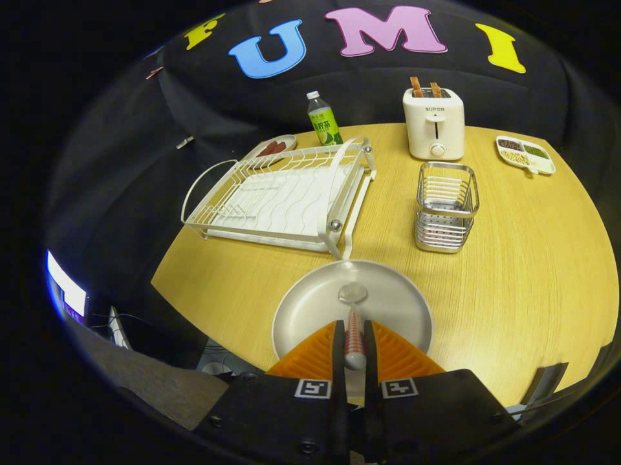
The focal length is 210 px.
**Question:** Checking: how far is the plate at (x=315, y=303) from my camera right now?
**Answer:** 258 mm

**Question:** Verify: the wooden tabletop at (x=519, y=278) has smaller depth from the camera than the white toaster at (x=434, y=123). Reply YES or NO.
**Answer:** YES

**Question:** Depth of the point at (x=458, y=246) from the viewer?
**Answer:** 210 mm

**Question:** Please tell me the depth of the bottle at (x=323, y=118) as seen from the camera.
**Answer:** 438 mm

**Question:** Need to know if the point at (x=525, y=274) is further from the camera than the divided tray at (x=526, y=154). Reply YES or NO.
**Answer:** NO

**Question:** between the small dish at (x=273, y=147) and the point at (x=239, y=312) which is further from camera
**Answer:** The small dish at (x=273, y=147)

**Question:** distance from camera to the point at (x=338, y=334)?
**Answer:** 116 mm

